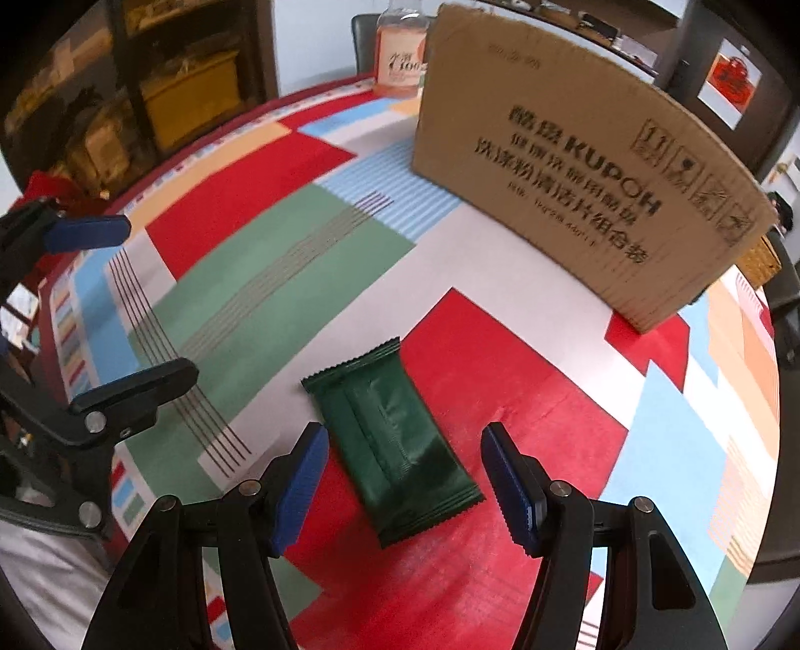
**Find the green snack packet in the image. Is the cardboard box at 575,174 to the right or left of it?**
right

**Tell me if the cardboard box at 575,174 is up or down from the green snack packet in this photo.**
up

**Based on the photo, is the green snack packet narrow enough to grip with fingers that open to 3cm?**
no

